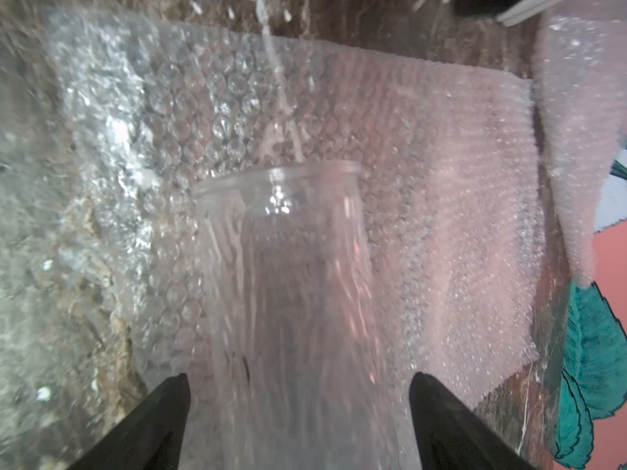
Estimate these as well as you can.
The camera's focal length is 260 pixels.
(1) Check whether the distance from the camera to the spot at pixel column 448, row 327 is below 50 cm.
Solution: Yes
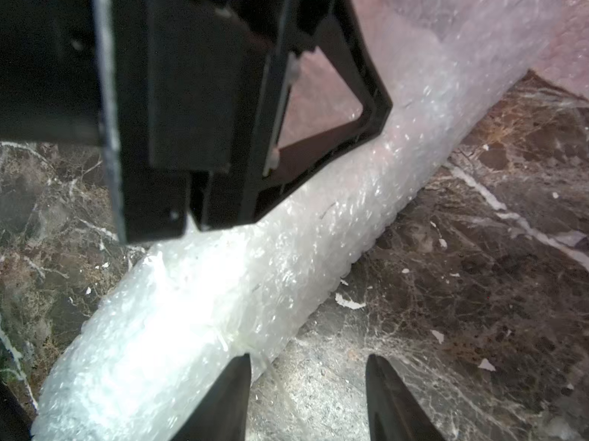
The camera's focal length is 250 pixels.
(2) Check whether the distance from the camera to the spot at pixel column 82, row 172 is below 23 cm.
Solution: No
